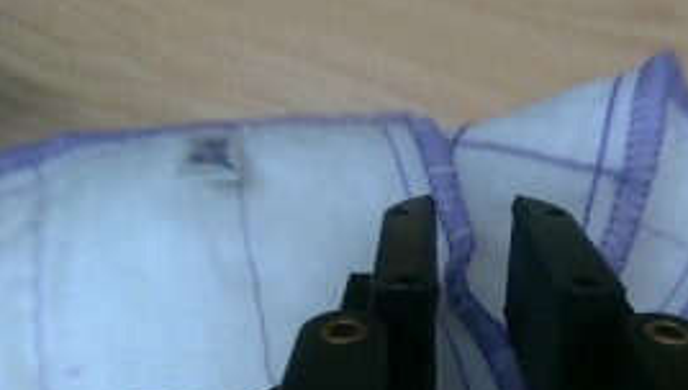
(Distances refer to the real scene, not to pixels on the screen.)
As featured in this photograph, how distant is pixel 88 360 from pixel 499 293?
0.074 meters

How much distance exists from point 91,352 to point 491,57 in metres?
0.130

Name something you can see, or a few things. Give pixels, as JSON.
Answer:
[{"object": "small label", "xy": [209, 150]}]

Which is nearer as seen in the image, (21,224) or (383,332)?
(383,332)

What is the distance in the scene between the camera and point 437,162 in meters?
0.115

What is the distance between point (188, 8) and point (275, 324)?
0.435 feet

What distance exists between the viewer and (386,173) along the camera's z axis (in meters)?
0.110

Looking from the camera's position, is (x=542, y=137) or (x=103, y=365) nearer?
(x=103, y=365)

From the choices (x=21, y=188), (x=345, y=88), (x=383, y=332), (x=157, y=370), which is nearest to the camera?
(x=383, y=332)

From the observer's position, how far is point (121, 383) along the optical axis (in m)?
0.096

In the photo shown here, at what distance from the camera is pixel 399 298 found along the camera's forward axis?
7.1 cm

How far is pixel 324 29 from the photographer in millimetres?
180

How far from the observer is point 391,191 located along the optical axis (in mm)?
107

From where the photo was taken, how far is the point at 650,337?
62 mm

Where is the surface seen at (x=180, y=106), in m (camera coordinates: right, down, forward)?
(-0.047, -0.026, 0.174)

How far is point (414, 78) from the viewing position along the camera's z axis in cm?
16.6

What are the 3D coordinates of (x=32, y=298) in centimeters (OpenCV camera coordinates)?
(-5.4, 1.8, 10.4)
